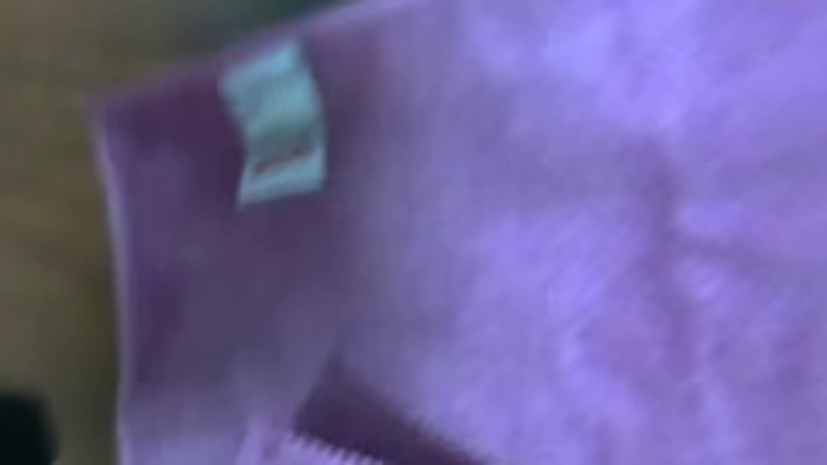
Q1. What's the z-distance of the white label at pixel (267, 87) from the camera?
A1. Estimated at 27.2 centimetres.

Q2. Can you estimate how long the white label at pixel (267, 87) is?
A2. Estimated 3.5 centimetres.

